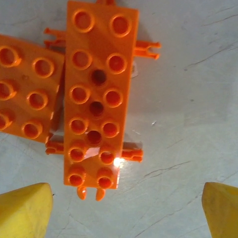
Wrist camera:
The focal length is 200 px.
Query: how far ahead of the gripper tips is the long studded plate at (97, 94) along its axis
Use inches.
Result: Roughly 0.9 inches
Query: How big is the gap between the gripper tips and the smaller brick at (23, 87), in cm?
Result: Roughly 7.1 centimeters
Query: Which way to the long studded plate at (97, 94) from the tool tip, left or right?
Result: Left
